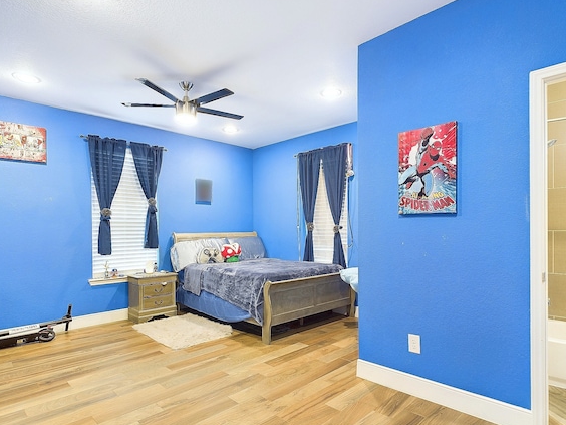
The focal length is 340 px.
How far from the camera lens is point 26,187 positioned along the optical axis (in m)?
3.91

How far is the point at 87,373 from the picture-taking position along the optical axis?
113 inches

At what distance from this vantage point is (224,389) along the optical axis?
8.28ft

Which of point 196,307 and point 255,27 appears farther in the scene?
point 196,307

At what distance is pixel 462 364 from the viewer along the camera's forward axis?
212 cm

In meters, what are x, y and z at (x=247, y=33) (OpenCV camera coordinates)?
(-0.26, -1.34, 2.58)

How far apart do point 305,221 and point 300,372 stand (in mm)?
2682

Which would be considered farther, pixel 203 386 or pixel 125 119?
pixel 125 119

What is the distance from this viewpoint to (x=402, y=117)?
245 cm

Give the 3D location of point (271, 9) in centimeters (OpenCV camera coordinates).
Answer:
(-7, -135, 229)

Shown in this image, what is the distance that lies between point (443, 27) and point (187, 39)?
73.2 inches

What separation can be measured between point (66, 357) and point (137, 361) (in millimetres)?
741

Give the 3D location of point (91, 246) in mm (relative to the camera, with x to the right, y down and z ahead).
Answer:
(-2422, 436, 4353)

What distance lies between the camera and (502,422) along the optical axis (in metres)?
1.93

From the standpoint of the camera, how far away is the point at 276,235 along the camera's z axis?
569 cm

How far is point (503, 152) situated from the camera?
1.98 m

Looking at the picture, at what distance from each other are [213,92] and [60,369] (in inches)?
113

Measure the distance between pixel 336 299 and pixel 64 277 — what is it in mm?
3319

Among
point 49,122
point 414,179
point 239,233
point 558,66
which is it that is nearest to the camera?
point 558,66

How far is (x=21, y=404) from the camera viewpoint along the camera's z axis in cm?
237

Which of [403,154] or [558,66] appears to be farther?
[403,154]

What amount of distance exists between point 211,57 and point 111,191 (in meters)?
2.45

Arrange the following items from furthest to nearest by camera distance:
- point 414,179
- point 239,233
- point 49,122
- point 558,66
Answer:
1. point 239,233
2. point 49,122
3. point 414,179
4. point 558,66
